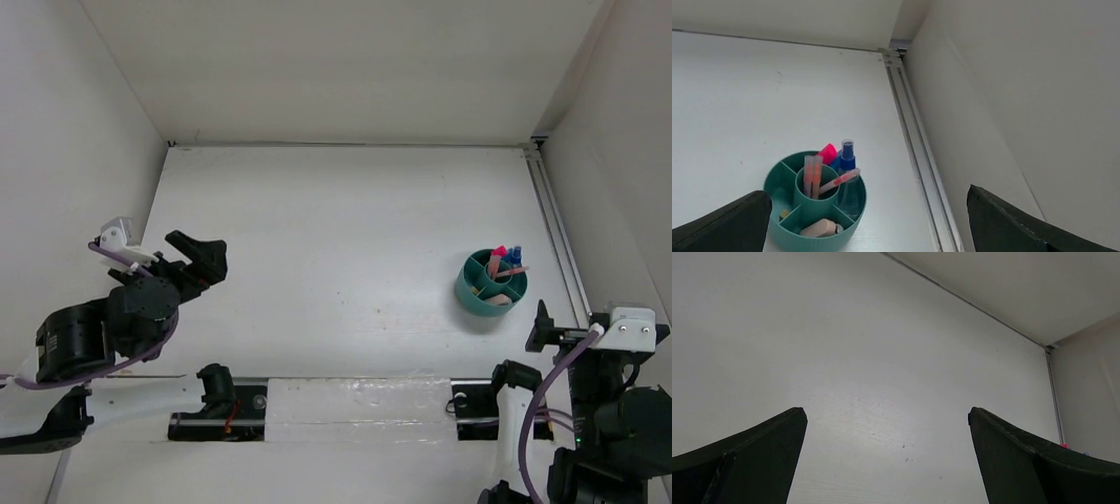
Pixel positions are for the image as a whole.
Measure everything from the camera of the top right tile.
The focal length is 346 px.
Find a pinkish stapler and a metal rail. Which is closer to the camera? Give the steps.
Pinkish stapler: pixel (818, 228), depth ≈ 46.9 cm
Metal rail: pixel (924, 175), depth ≈ 70.4 cm
Depths: 46.9 < 70.4
Closer: pinkish stapler
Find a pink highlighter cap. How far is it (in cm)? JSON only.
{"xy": [828, 152], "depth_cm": 51.3}
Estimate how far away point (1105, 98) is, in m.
0.41
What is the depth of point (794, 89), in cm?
74.8
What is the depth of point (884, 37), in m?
0.92
